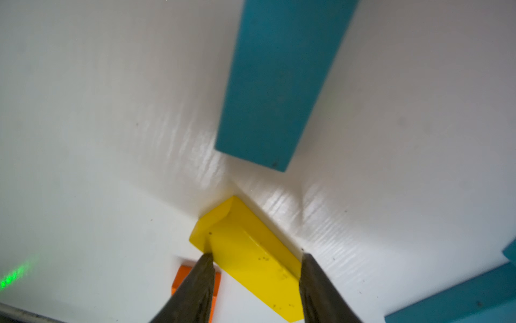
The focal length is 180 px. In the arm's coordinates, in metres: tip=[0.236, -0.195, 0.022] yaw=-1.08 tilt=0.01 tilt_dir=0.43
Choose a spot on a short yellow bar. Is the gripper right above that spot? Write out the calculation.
Short yellow bar: at (239, 229)
Where the gripper would land: (257, 262)
Gap right in the image ≈ -0.008 m
Gap up in the image ≈ 0.021 m
Image right, in the arm's axes = (cos(yaw), sin(yaw)) = (cos(-1.08), sin(-1.08)) = (0.471, -0.882)
Image up, in the arm's axes = (-sin(yaw), cos(yaw)) = (0.882, 0.471)
Move = gap right * image right + gap up * image up = -0.008 * (0.471, -0.882) + 0.021 * (0.882, 0.471) = (0.015, 0.017) m
Goal = tip + move = (0.236, -0.195) + (0.015, 0.017) = (0.251, -0.178) m
Length of the move = sqrt(0.015^2 + 0.017^2) = 0.023 m
Lined up (within 0.02 m)? 0.023 >= 0.02, so no
